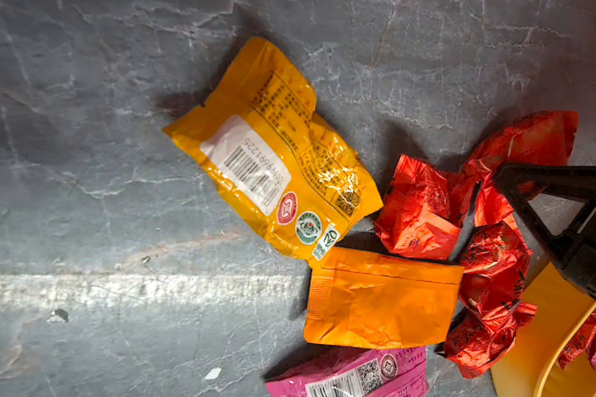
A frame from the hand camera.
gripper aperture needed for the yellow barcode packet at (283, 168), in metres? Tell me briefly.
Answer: The real-world width of the yellow barcode packet at (283, 168) is close to 0.055 m.
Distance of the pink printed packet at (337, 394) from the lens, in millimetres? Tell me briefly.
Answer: From the viewpoint of this photo, the pink printed packet at (337, 394) is 235 mm away.
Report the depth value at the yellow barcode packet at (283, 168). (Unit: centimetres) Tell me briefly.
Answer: In camera coordinates, the yellow barcode packet at (283, 168) has a depth of 16.2 cm.
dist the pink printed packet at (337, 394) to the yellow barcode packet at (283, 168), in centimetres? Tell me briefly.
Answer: The pink printed packet at (337, 394) and the yellow barcode packet at (283, 168) are 13.9 cm apart.
